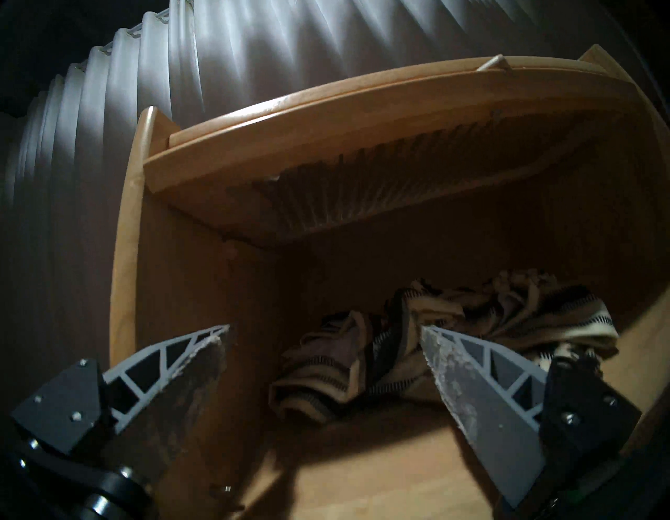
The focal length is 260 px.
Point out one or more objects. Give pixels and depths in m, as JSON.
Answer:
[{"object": "shirt", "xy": [408, 342], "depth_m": 0.155}]

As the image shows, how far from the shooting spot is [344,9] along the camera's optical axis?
1.08 meters

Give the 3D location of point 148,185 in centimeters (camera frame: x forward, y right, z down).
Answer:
(11.3, -8.8, -3.5)

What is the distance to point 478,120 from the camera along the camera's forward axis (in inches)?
5.15

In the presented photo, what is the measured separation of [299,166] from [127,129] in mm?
1444

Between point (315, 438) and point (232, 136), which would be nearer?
point (232, 136)

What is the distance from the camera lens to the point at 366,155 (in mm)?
143

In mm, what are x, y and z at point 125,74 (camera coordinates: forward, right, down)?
(1097, -1138, -1017)

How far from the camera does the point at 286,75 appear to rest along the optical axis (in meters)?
1.06

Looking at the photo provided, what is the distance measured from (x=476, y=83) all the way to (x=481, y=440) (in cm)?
15.0

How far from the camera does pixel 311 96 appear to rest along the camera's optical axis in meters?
0.14

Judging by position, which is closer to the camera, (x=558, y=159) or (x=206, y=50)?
(x=558, y=159)

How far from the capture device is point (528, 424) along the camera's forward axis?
47mm

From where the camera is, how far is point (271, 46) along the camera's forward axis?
1.08 m

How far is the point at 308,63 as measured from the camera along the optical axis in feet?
3.50

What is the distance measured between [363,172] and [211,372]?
144 millimetres

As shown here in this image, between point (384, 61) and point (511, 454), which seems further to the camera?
point (384, 61)

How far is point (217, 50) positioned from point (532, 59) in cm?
148.2
